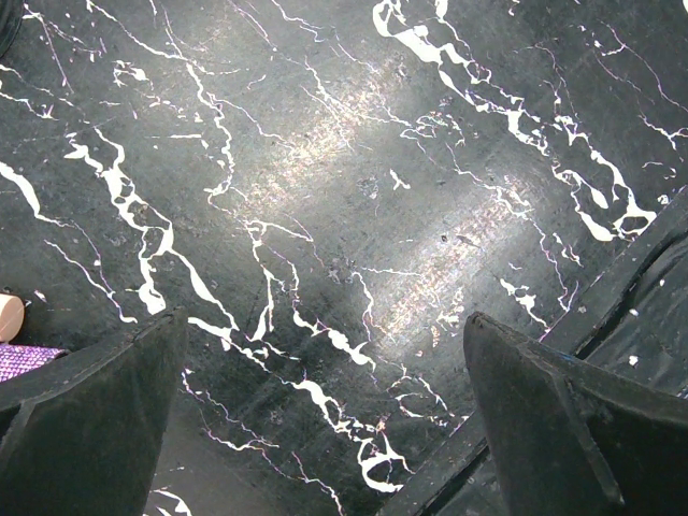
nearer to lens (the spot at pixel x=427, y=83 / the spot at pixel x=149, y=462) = the spot at pixel x=149, y=462
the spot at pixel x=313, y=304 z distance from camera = 27.5 cm
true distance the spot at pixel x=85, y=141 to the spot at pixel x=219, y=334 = 13.6 cm
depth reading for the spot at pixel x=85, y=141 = 26.3 cm
